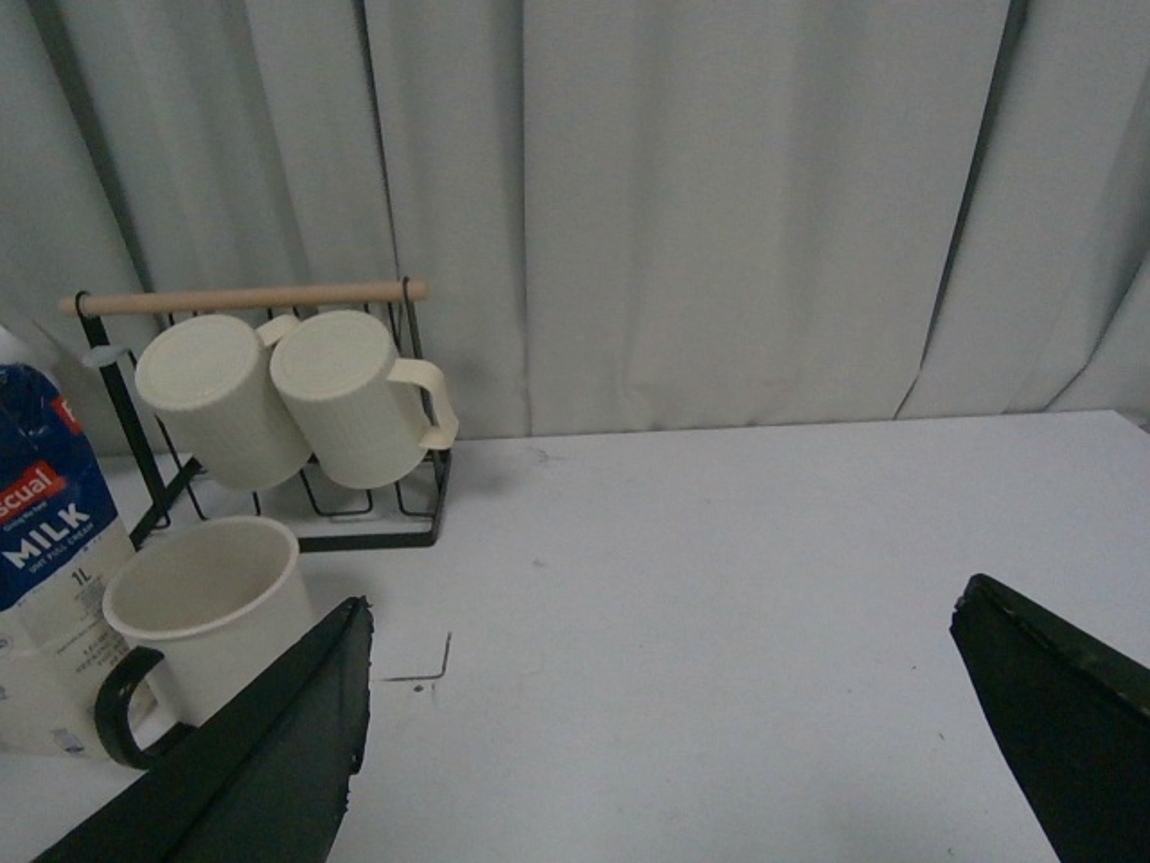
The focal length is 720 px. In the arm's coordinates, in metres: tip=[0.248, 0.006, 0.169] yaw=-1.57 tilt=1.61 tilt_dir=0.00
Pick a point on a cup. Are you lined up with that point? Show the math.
Cup: pixel (200, 603)
Spot straight below the gripper: below the image
Error right in the image ~ -0.233 m
Error up in the image ~ 0.245 m
Image right, in the arm's axes = (cos(yaw), sin(yaw)) = (cos(-1.57), sin(-1.57)) = (0.001, -1.000)
Image up, in the arm's axes = (-sin(yaw), cos(yaw)) = (1.000, 0.001)
Move = error right * image right + error up * image up = -0.233 * (0.001, -1.000) + 0.245 * (1.000, 0.001) = (0.245, 0.233) m
Target = tip + move = (0.248, 0.006) + (0.245, 0.233) = (0.493, 0.239) m
Distance to move = sqrt(0.245**2 + 0.233**2) = 0.338 m
Lined up (within 0.02 m)? 0.338 >= 0.02, so no
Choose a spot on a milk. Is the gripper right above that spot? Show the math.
Milk: pixel (45, 542)
Spot straight below the gripper: below the image
Error right in the image ~ -0.258 m
Error up in the image ~ 0.191 m
Image right, in the arm's axes = (cos(yaw), sin(yaw)) = (cos(-1.57), sin(-1.57)) = (0.001, -1.000)
Image up, in the arm's axes = (-sin(yaw), cos(yaw)) = (1.000, 0.001)
Move = error right * image right + error up * image up = -0.258 * (0.001, -1.000) + 0.191 * (1.000, 0.001) = (0.191, 0.258) m
Target = tip + move = (0.248, 0.006) + (0.191, 0.258) = (0.439, 0.264) m
Distance to move = sqrt(0.191**2 + 0.258**2) = 0.321 m
Lined up (within 0.02 m)? 0.321 >= 0.02, so no
